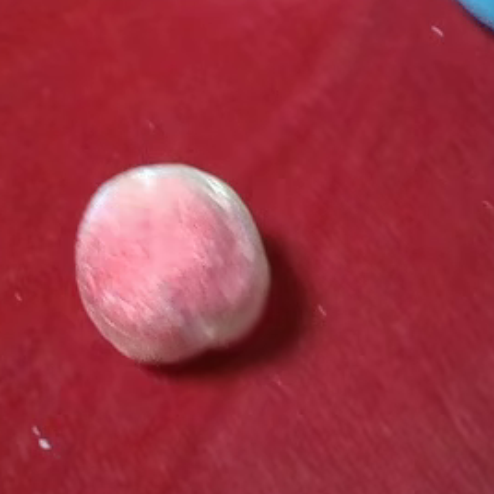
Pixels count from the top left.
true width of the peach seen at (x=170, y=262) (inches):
3
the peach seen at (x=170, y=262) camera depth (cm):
37
